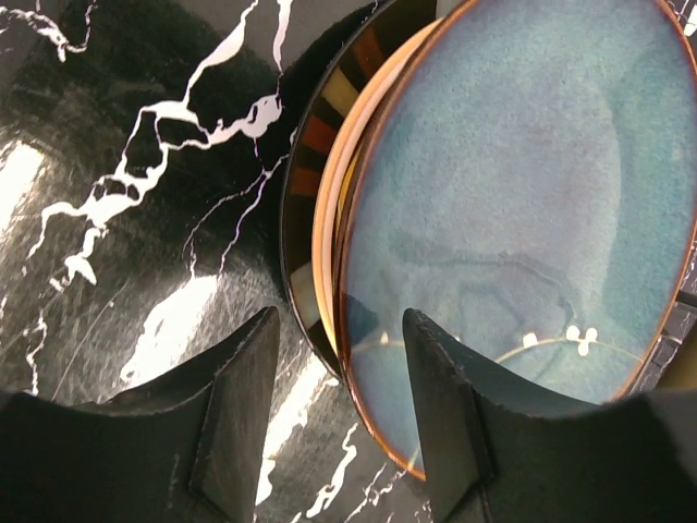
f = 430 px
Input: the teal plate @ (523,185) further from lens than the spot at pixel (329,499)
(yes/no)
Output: No.
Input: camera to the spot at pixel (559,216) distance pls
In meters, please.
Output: 0.197 meters.
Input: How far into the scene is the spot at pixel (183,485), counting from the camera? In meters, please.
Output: 0.063 meters.
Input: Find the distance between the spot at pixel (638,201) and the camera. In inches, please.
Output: 8.3 inches.
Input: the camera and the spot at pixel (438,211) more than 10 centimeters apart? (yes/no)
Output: Yes.
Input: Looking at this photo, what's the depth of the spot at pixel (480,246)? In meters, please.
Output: 0.180 meters.
